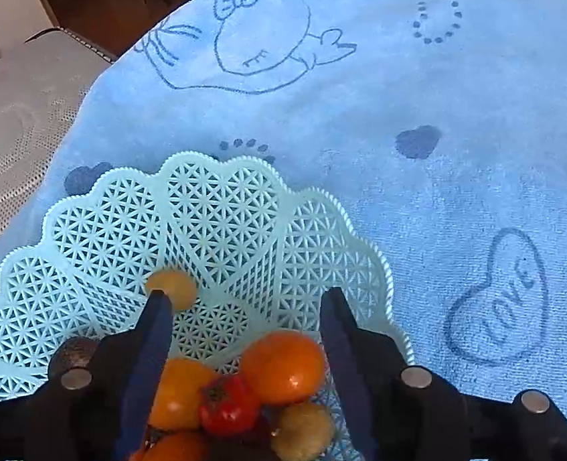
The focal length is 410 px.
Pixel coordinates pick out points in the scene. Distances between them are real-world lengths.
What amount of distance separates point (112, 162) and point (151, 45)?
0.113 metres

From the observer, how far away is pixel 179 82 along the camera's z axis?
31.3 centimetres

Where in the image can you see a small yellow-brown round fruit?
(171,289)

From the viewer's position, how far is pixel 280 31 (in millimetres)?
346

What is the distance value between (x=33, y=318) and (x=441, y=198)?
0.836 feet

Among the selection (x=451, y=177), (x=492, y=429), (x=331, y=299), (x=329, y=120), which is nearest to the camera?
(x=492, y=429)

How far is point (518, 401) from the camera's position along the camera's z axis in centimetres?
7.2

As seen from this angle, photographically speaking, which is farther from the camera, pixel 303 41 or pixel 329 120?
pixel 303 41

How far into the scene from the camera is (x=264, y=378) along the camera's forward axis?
171mm

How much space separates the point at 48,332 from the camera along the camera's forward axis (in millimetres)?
210

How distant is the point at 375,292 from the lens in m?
0.173

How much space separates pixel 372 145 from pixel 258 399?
0.613 ft

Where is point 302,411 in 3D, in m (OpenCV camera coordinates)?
(0.009, 0.076, 0.163)

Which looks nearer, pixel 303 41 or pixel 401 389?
pixel 401 389

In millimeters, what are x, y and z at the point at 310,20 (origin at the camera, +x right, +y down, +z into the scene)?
(30, -203, 366)

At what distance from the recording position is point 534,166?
0.779ft

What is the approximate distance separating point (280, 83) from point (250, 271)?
0.597 feet

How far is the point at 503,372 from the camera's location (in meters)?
0.179
